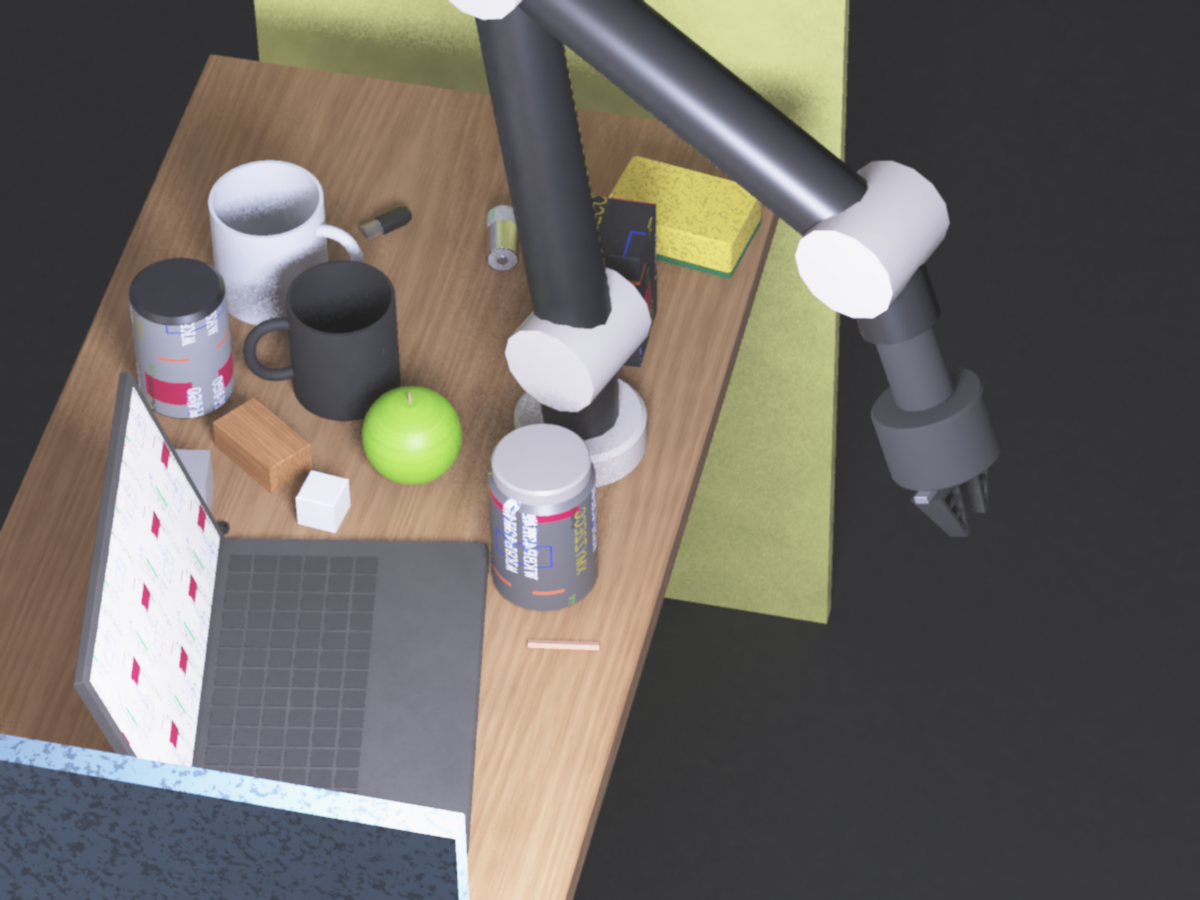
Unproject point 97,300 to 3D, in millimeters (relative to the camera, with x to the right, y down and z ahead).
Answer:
(-514, -153, 4910)

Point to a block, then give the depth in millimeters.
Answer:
[262,445], 3666 millimeters

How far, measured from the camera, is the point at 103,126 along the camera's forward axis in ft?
16.715

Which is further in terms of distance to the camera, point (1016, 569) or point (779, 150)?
point (1016, 569)

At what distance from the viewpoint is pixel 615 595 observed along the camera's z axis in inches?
141.35

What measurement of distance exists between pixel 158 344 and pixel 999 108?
1.644m

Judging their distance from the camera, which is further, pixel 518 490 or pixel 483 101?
pixel 483 101

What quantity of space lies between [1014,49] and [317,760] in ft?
6.334

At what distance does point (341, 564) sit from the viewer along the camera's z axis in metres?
3.598

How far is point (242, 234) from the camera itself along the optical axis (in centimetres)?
373.2

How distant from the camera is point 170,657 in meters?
3.457

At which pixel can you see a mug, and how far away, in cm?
[268,235], 384.4 cm

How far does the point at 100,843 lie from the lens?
2.983m

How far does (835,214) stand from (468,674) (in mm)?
449

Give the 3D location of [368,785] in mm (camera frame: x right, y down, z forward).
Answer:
(-166, 241, 3449)

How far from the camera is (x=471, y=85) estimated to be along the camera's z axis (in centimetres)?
419.5

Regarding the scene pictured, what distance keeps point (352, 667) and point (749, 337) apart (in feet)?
2.979

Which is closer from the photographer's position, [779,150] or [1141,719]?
[779,150]

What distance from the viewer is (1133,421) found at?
15.644ft
